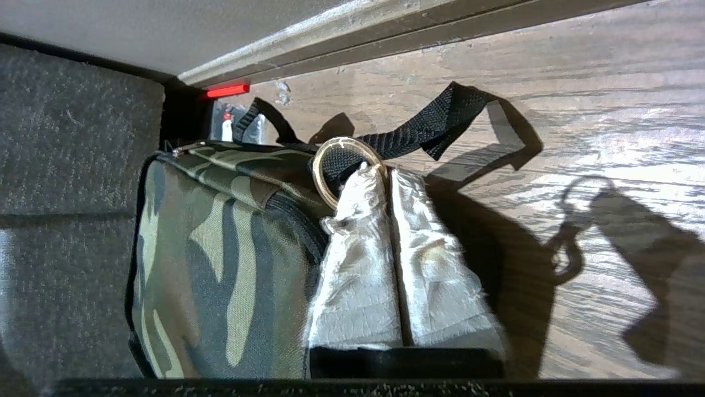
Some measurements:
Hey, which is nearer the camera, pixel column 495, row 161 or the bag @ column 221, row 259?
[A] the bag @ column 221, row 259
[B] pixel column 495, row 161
A
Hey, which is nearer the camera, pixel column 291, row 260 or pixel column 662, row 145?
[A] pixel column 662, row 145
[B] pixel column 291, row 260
B
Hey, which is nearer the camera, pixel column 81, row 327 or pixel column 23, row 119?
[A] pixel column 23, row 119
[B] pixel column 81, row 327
A
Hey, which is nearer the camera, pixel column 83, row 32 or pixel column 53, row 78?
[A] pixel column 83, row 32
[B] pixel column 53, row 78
A
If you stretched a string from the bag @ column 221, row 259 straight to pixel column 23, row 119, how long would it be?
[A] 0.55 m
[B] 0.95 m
A
